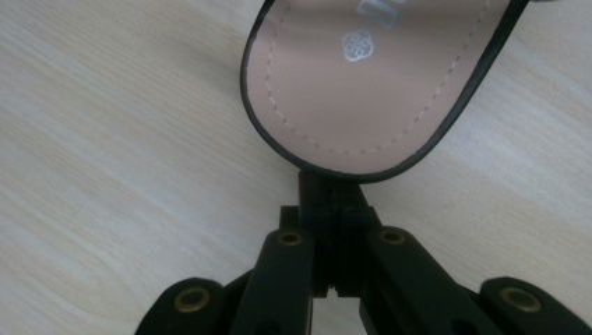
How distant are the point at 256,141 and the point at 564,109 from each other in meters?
0.12

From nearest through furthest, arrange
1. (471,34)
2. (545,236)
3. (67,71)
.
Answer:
(471,34), (545,236), (67,71)

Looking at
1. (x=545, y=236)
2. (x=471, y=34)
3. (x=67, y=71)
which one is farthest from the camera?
(x=67, y=71)

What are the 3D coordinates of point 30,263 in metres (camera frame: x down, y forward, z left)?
(0.045, 0.140, 0.124)

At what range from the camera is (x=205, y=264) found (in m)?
0.13

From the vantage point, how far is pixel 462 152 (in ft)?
0.38

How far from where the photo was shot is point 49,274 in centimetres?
14.0

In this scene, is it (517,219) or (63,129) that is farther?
(63,129)

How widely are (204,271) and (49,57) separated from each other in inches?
4.59

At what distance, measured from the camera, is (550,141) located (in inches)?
4.34

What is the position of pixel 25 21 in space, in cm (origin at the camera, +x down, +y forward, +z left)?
(-6.4, 13.4, 11.9)

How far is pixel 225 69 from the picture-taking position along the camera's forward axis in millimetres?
125

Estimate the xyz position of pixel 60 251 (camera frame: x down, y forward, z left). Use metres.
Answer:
(0.039, 0.138, 0.108)

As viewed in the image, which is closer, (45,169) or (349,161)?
(349,161)

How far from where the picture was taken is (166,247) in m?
0.13

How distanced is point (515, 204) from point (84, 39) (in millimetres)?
189

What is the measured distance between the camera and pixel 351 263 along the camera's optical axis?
3.04 inches

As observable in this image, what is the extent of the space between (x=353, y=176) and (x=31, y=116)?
147 mm

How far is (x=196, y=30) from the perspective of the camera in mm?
125

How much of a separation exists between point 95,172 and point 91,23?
0.07 meters

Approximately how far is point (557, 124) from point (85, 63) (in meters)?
0.19

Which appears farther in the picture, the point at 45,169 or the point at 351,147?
the point at 45,169

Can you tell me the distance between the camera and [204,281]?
0.199ft
